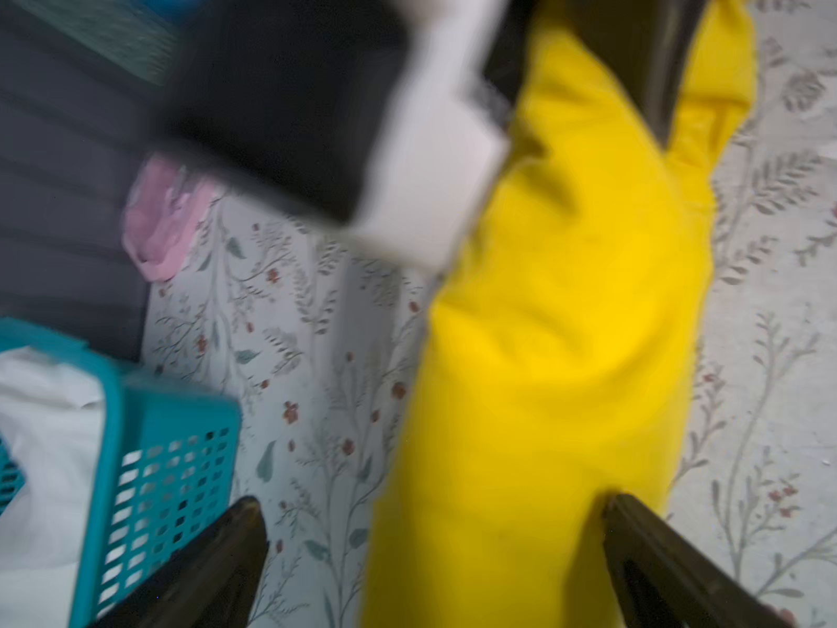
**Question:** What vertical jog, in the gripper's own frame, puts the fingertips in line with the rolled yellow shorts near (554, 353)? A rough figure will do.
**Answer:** Up: 4 cm

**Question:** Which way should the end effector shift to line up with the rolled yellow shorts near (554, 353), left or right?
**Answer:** Right

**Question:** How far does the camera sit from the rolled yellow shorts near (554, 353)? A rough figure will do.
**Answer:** 9 cm

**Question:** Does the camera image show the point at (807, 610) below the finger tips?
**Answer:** Yes

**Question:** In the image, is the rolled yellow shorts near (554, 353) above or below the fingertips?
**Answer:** Above

